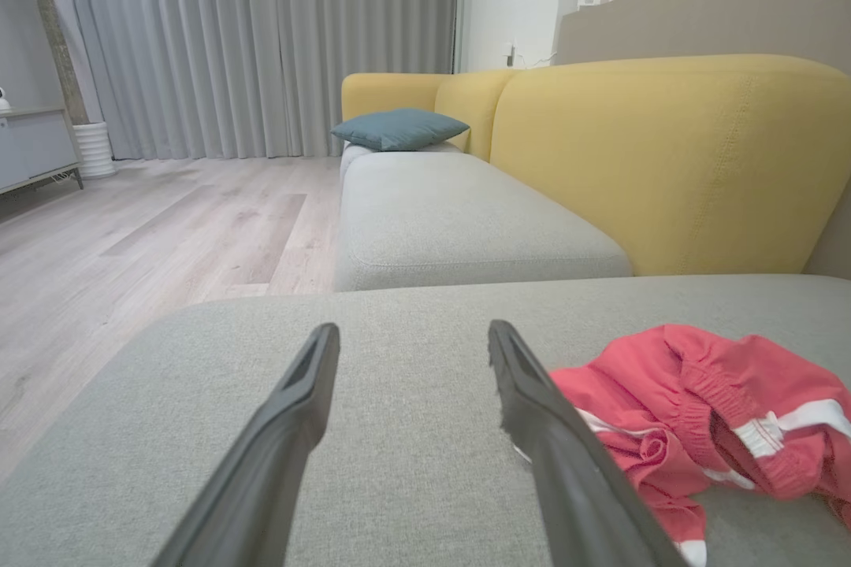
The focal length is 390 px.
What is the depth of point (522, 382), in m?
0.08
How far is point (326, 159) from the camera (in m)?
3.45
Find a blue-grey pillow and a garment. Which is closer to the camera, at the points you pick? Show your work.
Blue-grey pillow: at (406, 128), depth ≈ 165.7 cm
Garment: at (711, 410), depth ≈ 22.7 cm
Compare the depths: 22.7 < 165.7
Answer: garment
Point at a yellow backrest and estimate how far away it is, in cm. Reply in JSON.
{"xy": [693, 150], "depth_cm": 63.4}
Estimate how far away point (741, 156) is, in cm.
58.9
